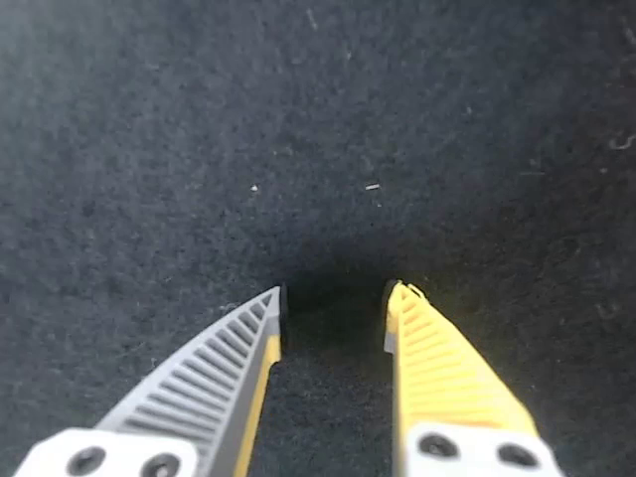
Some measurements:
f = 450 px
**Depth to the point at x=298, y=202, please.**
109 mm.

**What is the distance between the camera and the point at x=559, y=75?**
96 mm.

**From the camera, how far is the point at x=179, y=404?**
84 mm.

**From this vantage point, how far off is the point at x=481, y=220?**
111 mm.

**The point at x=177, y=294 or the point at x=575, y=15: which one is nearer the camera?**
The point at x=575, y=15.

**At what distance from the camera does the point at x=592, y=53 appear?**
94 mm.

